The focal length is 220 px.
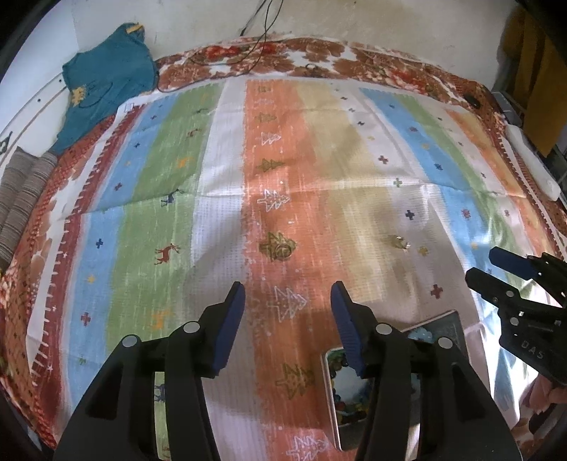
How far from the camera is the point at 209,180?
0.293m

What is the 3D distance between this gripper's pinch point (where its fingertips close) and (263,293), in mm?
96

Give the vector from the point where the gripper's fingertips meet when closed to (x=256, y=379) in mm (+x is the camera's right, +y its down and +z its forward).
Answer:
(-30, 104, 42)

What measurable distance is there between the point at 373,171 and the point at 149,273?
34.8cm

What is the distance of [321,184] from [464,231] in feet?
0.835

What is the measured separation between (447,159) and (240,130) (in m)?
0.437

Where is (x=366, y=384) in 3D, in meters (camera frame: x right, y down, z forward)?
(0.080, 0.152, 0.172)

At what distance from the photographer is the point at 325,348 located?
199 mm

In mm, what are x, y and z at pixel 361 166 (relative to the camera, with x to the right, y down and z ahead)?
(118, -106, 319)

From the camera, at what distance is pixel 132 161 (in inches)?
12.60

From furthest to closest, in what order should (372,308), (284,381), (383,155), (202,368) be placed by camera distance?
1. (383,155)
2. (372,308)
3. (284,381)
4. (202,368)

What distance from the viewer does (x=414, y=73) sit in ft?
1.869

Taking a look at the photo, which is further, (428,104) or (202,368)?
(428,104)

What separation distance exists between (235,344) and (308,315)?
80 millimetres

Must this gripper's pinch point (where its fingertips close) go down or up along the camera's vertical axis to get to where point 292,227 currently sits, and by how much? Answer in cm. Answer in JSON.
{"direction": "up", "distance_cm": 4.3}

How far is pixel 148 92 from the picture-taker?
1.517ft

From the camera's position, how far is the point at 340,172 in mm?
311

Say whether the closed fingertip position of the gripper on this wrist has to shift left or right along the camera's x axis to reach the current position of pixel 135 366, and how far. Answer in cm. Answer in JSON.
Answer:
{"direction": "left", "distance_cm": 5.3}

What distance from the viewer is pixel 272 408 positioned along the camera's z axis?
15.8cm

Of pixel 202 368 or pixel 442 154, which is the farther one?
pixel 442 154

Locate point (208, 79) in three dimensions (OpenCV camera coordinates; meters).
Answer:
(-0.231, -0.449, 0.487)

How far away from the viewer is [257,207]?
27.7 cm

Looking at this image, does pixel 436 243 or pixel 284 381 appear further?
pixel 436 243

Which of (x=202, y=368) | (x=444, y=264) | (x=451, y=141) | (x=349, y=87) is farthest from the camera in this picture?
(x=349, y=87)

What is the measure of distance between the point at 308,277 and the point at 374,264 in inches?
3.27

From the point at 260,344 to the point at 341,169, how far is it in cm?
26.3

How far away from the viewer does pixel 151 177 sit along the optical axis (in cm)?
29.6
